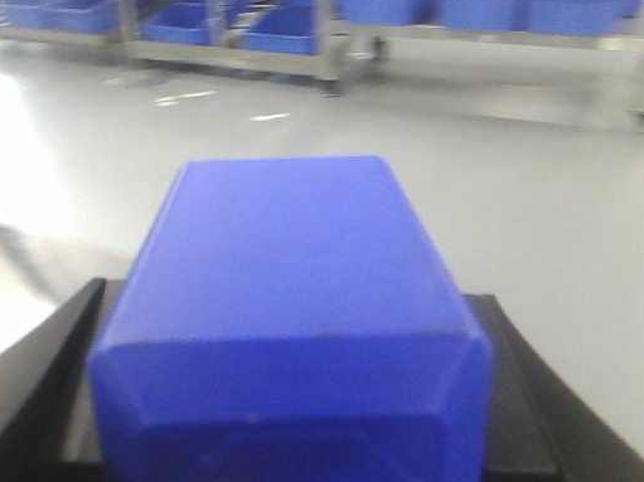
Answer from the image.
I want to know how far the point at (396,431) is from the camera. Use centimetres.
Estimated at 7 centimetres.
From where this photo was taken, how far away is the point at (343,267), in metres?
0.09 metres or so.
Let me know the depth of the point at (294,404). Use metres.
The depth is 0.07 metres.
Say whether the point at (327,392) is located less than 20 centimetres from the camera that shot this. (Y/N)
Y
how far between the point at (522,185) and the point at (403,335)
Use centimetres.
Looks like 230 centimetres.
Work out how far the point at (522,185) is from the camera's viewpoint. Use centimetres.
Looks like 226 centimetres.
